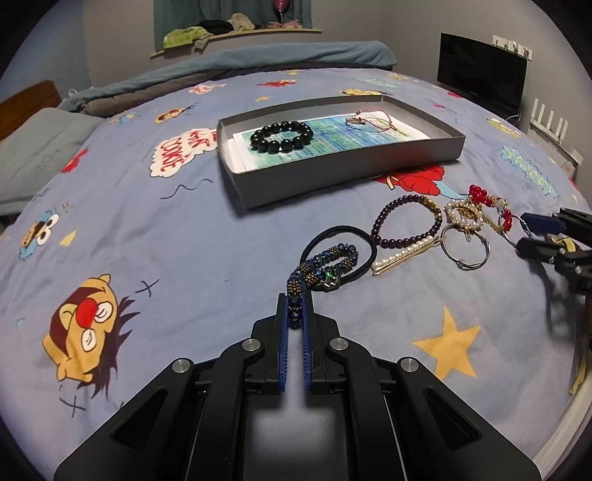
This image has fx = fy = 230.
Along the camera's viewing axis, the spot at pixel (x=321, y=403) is 9.1 centimetres out.
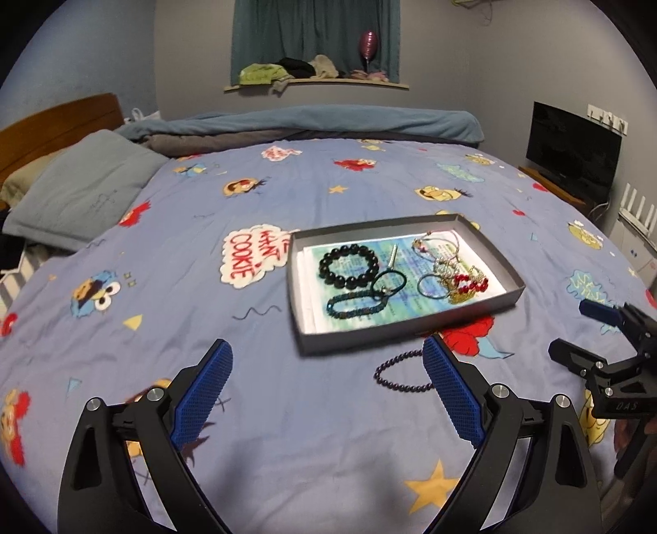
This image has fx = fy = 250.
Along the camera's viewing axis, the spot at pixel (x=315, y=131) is 99.7 centimetres out.
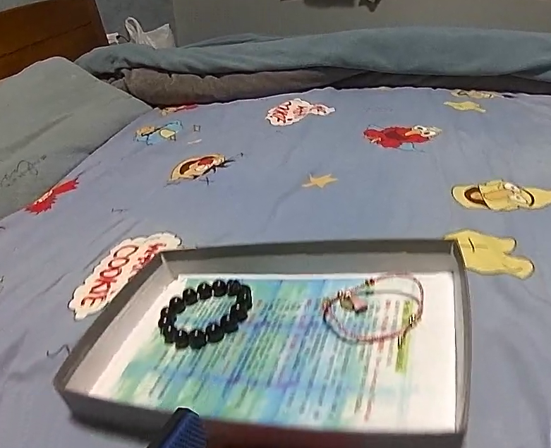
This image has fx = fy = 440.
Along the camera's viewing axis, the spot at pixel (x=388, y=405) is 24.6 centimetres out.
